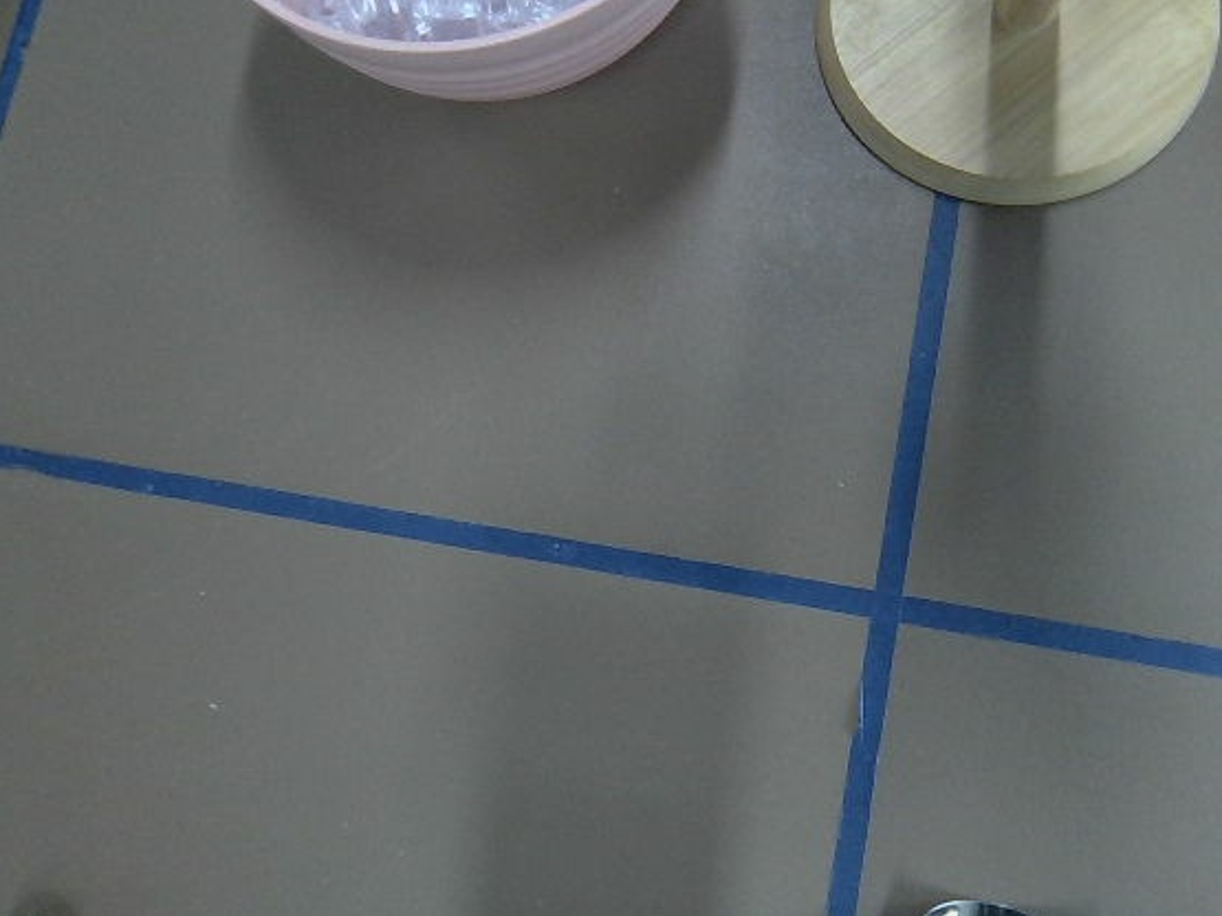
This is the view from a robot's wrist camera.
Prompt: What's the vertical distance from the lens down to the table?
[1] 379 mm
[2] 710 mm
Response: 1

